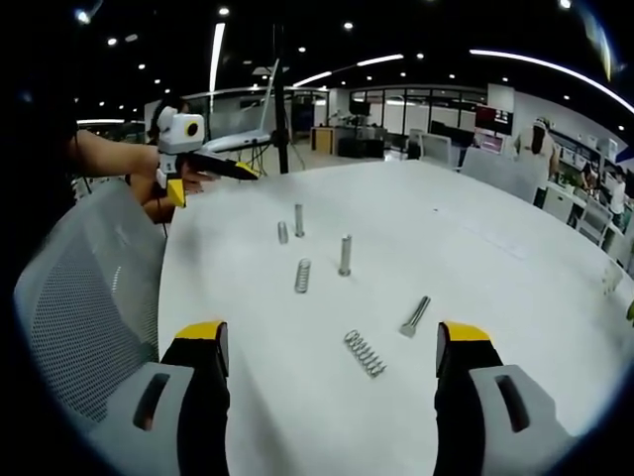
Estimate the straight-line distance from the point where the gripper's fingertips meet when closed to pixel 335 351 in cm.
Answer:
7.6

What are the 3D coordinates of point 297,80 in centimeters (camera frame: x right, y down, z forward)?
(-83.2, -457.1, 503.3)

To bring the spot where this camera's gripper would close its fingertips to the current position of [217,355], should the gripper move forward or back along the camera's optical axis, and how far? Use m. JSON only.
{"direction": "back", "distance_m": 0.063}

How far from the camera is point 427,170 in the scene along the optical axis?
2.963ft

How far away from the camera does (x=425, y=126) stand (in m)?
4.773

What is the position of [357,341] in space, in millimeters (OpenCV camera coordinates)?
(32, 109, 191)

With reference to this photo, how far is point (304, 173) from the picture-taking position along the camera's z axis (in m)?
0.765

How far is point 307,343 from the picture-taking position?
188 millimetres

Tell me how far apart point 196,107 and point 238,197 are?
5.953 meters

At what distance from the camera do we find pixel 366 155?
5.153m

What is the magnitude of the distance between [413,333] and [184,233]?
17.51 inches

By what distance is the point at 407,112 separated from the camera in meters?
4.953

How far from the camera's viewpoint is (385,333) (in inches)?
7.75

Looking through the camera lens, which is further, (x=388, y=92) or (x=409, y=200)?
(x=388, y=92)

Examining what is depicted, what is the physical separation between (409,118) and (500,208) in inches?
227.40

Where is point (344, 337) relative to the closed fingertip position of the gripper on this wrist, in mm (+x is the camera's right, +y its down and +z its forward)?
(15, 44, 70)

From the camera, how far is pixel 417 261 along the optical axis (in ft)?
0.991

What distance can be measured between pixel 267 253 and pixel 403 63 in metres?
5.912

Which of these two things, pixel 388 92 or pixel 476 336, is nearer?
pixel 476 336

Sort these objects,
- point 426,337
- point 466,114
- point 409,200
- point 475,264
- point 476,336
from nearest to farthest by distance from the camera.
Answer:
point 476,336 < point 426,337 < point 475,264 < point 409,200 < point 466,114

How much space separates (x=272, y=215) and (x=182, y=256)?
20.7 centimetres

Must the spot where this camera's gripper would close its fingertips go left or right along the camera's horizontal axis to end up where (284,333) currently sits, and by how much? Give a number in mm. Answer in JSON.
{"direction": "left", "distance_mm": 46}

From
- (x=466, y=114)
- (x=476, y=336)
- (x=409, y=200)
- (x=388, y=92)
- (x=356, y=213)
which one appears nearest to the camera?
(x=476, y=336)

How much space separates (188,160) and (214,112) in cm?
590.7

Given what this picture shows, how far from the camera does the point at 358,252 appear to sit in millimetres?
326

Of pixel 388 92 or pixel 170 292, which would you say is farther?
pixel 388 92

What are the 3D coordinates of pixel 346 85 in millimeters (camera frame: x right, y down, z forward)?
(637, -4551, 5284)
